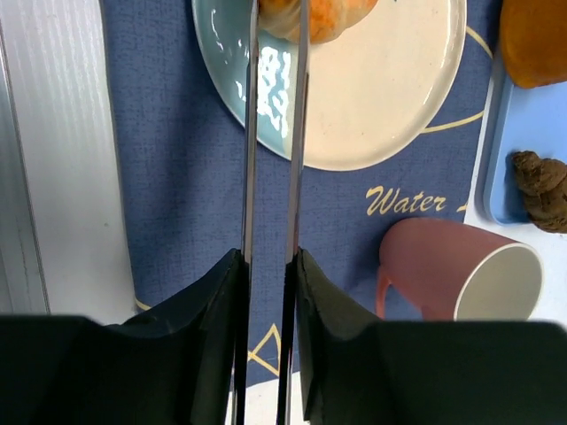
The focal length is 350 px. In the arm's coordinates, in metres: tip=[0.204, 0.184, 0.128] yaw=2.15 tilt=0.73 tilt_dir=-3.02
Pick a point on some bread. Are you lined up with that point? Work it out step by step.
Bread: at (532, 24)
Where the gripper would land, going straight down: (219, 205)
Gap right in the picture ≈ 0.225 m
Gap up in the picture ≈ 0.131 m
Picture right, in the arm's axes = (cos(yaw), sin(yaw)) = (cos(2.15), sin(2.15)) = (-0.547, 0.837)
Picture up, in the arm's axes = (-sin(yaw), cos(yaw)) = (-0.837, -0.547)
Move = gap right × picture right + gap up × picture up = 0.225 × (-0.547, 0.837) + 0.131 × (-0.837, -0.547) = (-0.233, 0.117) m
Target = tip + move = (0.204, 0.184) + (-0.233, 0.117) = (-0.029, 0.301) m
Length of the move = √((-0.233)² + 0.117²) = 0.261 m
Lined up (within 0.02 m)? 0.261 ≥ 0.02, so no
